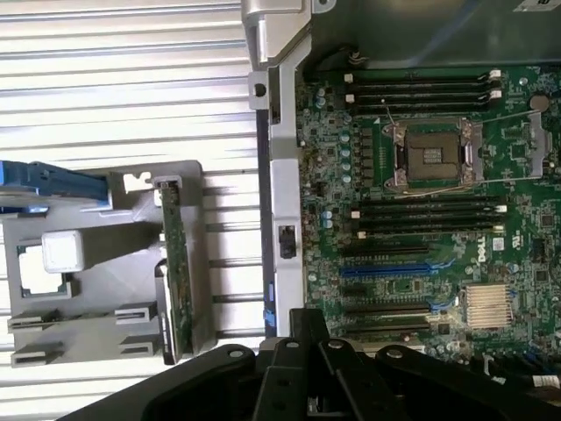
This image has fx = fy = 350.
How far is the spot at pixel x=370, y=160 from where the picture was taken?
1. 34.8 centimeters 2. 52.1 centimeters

1

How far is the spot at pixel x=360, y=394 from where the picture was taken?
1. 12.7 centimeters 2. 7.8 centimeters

2

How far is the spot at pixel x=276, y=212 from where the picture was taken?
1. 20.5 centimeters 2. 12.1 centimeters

1

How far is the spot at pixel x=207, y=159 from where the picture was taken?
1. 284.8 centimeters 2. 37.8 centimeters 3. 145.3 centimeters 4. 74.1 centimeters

2

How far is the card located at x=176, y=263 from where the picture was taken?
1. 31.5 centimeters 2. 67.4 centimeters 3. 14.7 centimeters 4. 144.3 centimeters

1

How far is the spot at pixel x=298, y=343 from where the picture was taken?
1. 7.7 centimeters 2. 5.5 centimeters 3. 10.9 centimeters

3

